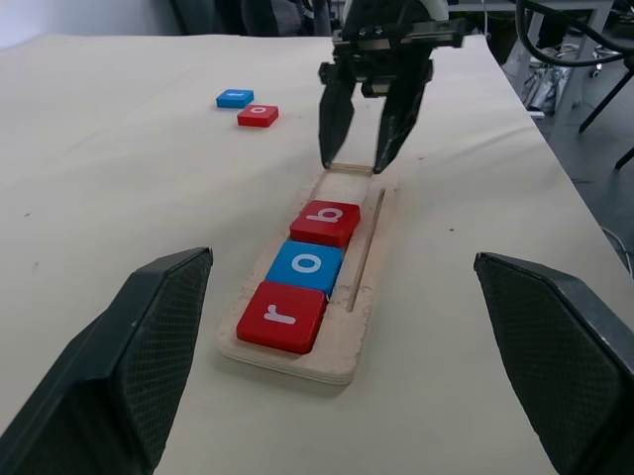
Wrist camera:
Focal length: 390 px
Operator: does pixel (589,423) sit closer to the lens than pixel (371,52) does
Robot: yes
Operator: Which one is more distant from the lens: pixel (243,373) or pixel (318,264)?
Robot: pixel (318,264)
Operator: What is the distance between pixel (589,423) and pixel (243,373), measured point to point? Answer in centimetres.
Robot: 11.8 centimeters
